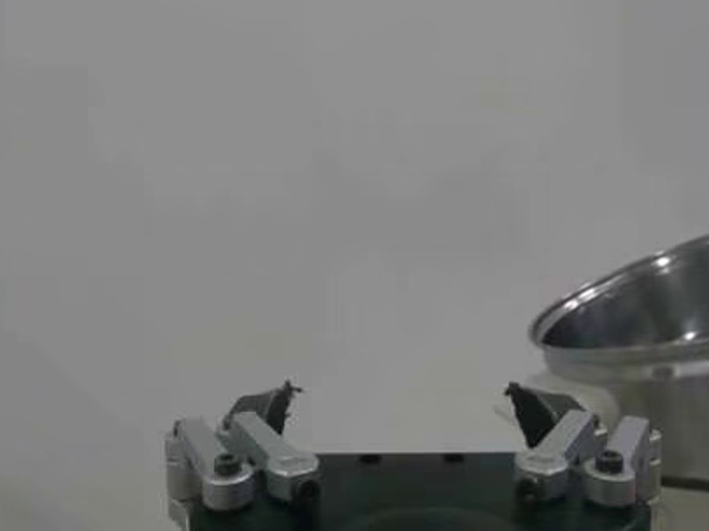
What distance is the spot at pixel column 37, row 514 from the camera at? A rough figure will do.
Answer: 66 cm
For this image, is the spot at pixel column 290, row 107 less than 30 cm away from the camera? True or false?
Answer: false
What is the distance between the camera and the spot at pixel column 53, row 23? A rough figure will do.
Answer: 63 cm
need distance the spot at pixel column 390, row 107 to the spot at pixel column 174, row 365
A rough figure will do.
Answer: 38 cm
